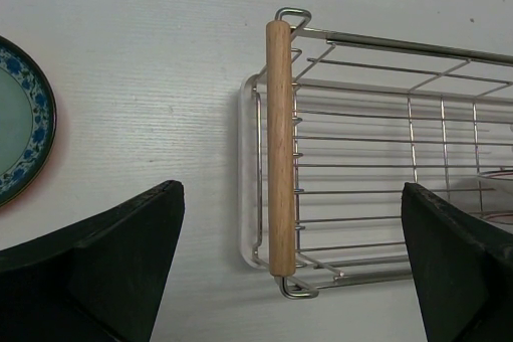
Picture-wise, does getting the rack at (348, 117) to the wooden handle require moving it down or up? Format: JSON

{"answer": "up"}

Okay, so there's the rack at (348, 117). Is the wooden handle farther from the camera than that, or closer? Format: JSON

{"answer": "closer"}

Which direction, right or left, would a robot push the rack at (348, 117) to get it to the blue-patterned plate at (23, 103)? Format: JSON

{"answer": "left"}

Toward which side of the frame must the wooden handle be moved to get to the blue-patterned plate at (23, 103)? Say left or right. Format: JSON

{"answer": "left"}

